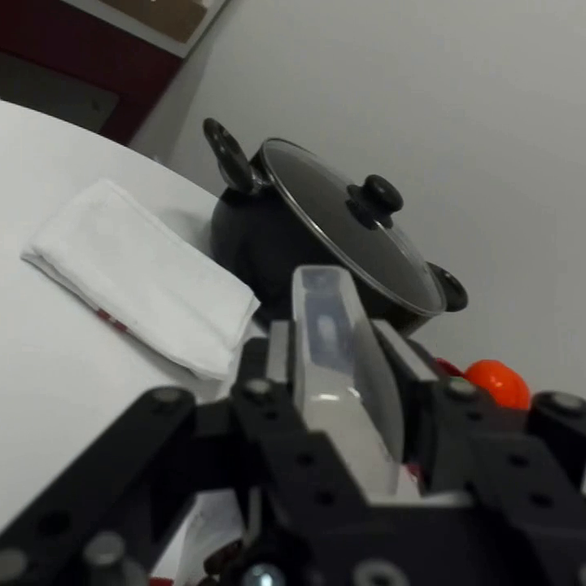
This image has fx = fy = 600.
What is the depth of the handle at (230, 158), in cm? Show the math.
Physical span ≈ 7.3 cm
Edge pixels: (212, 118), (247, 193)
Span in pixels = √((247 − 212)² + (193 − 118)²) = 83 px
Depth = focal length × physical span / span in pixels = 600 × 7.3 / 83 = 52.8 cm
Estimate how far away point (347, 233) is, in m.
0.531
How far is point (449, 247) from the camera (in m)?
0.889
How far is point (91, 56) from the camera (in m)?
1.016
